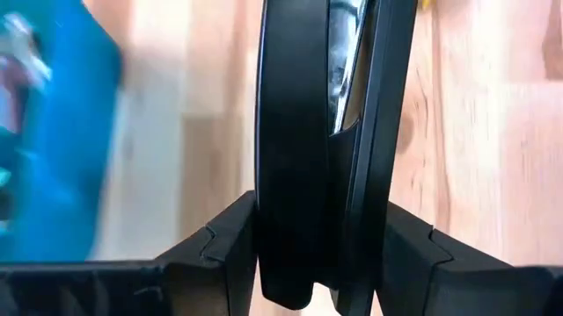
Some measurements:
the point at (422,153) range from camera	8 in
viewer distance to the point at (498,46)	8 in
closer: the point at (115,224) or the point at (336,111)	The point at (336,111)
